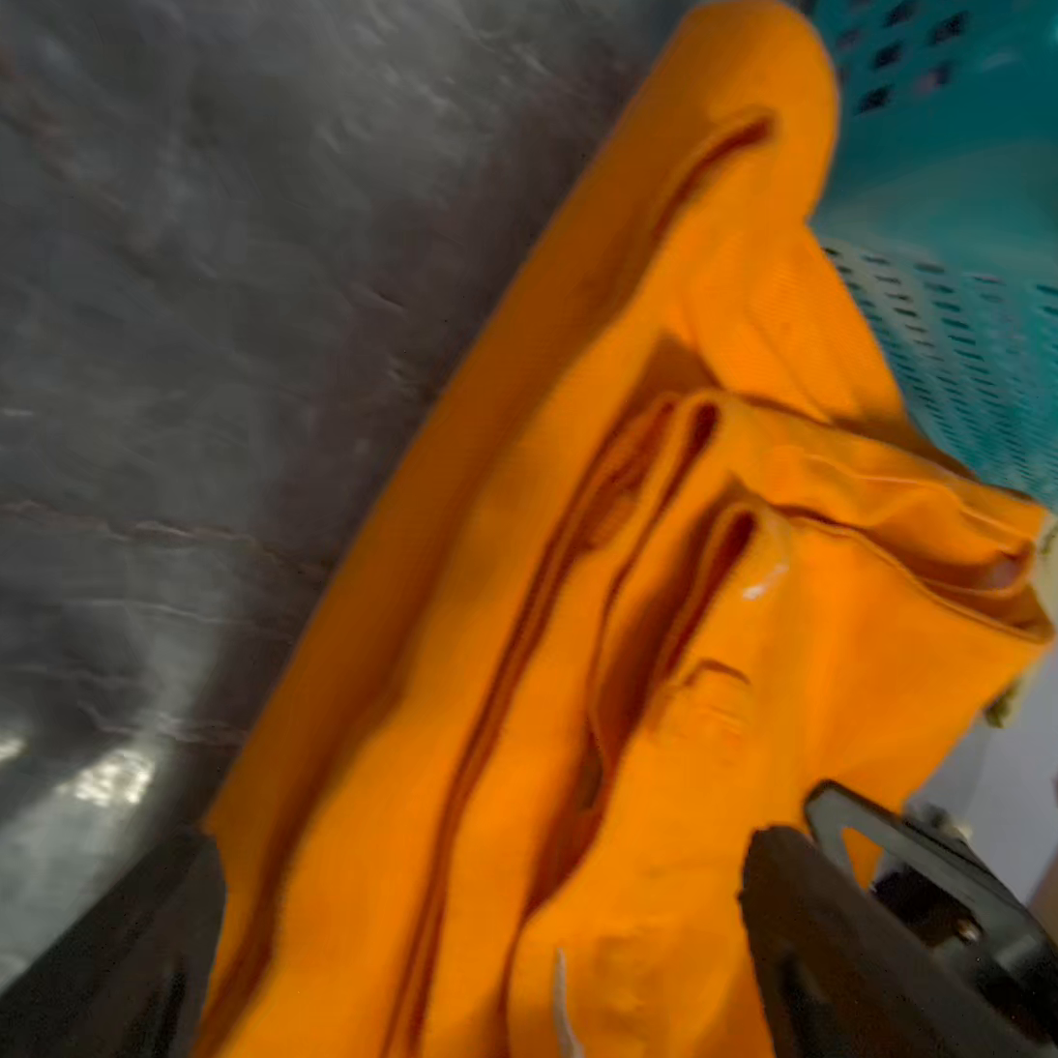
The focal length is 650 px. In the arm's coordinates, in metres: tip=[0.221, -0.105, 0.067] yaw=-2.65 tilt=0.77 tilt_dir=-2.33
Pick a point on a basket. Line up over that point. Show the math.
Basket: pixel (1041, 337)
Where the gripper would land: (377, 783)
Offset right in the image ≈ 0.172 m
Offset up in the image ≈ 0.067 m
Image right, in the arm's axes = (cos(yaw), sin(yaw)) = (cos(-2.65), sin(-2.65)) = (-0.882, -0.472)
Image up, in the arm's axes = (-sin(yaw), cos(yaw)) = (0.472, -0.882)
Move = offset right × image right + offset up × image up = 0.172 × (-0.882, -0.472) + 0.067 × (0.472, -0.882) = (-0.120, -0.140) m
Target = tip + move = (0.221, -0.105) + (-0.120, -0.140) = (0.101, -0.245) m
Distance to move = √((-0.120)² + (-0.140)²) = 0.184 m
Lined up before the move (within 0.02 m)? 0.184 ≥ 0.02, so no
